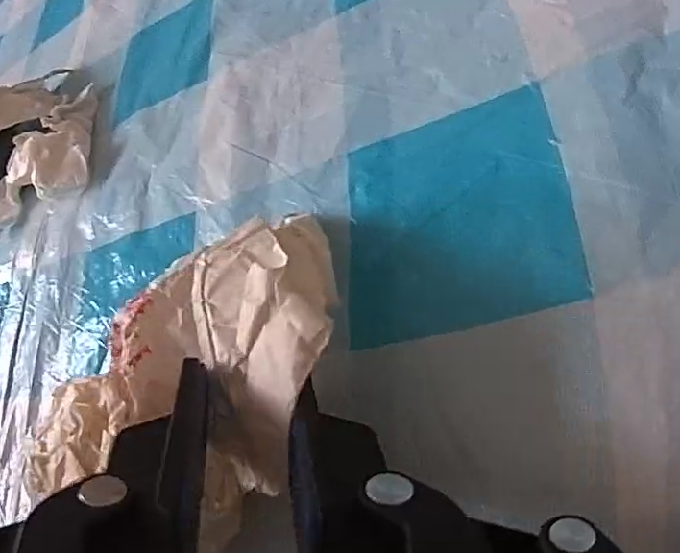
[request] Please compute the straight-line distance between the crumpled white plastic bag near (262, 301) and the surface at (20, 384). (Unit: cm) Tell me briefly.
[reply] Looks like 13.9 cm.
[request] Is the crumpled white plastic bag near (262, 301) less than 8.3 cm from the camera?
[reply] no
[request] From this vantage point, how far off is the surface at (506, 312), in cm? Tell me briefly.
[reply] Depth: 11.9 cm.
